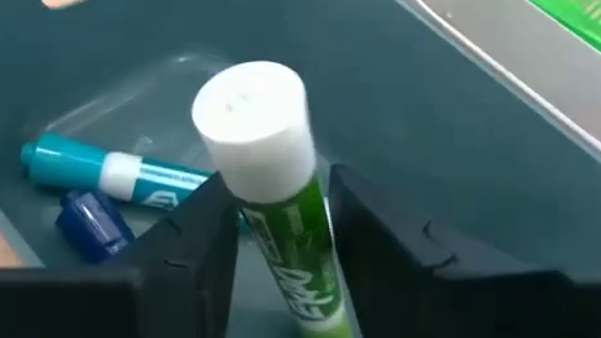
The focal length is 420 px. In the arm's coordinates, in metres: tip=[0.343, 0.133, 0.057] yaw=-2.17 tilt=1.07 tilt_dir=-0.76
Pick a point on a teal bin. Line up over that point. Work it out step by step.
Teal bin: at (0, 69)
Going straight down, the gripper lands at: (227, 274)
Offset right in the image ≈ -0.090 m
Offset up in the image ≈ 0.047 m
Image right, in the arm's axes = (cos(yaw), sin(yaw)) = (cos(-2.17), sin(-2.17)) = (-0.564, -0.826)
Image up, in the arm's axes = (-sin(yaw), cos(yaw)) = (0.826, -0.564)
Move = offset right × image right + offset up × image up = -0.090 × (-0.564, -0.826) + 0.047 × (0.826, -0.564) = (0.090, 0.048) m
New position = tip + move = (0.343, 0.133) + (0.090, 0.048) = (0.433, 0.181) m
Distance to move = √(0.090² + 0.048²) = 0.102 m
Lined up to begin with (within 0.02 m)? 0.102 ≥ 0.02, so no
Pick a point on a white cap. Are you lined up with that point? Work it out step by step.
White cap: at (250, 135)
Going straight down, the gripper lands at: (227, 274)
Offset right in the image ≈ -0.021 m, ignoring height (the point only appears right of the landing spot because of the viewpoint)
Offset up in the image ≈ -0.017 m, ignoring height (the point only appears above the landing spot because of the viewpoint)
Image right, in the arm's axes = (cos(yaw), sin(yaw)) = (cos(-2.17), sin(-2.17)) = (-0.564, -0.826)
Image up, in the arm's axes = (-sin(yaw), cos(yaw)) = (0.826, -0.564)
Move = offset right × image right + offset up × image up = -0.021 × (-0.564, -0.826) + (-0.017) × (0.826, -0.564) = (-0.002, 0.027) m
New position = tip + move = (0.343, 0.133) + (-0.002, 0.027) = (0.341, 0.160) m
Distance to move = √((-0.002)² + 0.027²) = 0.027 m
Lined up (within 0.02 m)? 0.027 ≥ 0.02, so no
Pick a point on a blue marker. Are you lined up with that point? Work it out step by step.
Blue marker: at (69, 165)
Going straight down, the gripper lands at: (227, 274)
Offset right in the image ≈ -0.063 m
Offset up in the image ≈ 0.027 m
Image right, in the arm's axes = (cos(yaw), sin(yaw)) = (cos(-2.17), sin(-2.17)) = (-0.564, -0.826)
Image up, in the arm's axes = (-sin(yaw), cos(yaw)) = (0.826, -0.564)
Move = offset right × image right + offset up × image up = -0.063 × (-0.564, -0.826) + 0.027 × (0.826, -0.564) = (0.058, 0.037) m
New position = tip + move = (0.343, 0.133) + (0.058, 0.037) = (0.401, 0.170) m
Distance to move = √(0.058² + 0.037²) = 0.069 m
Lined up (within 0.02 m)? 0.069 ≥ 0.02, so no
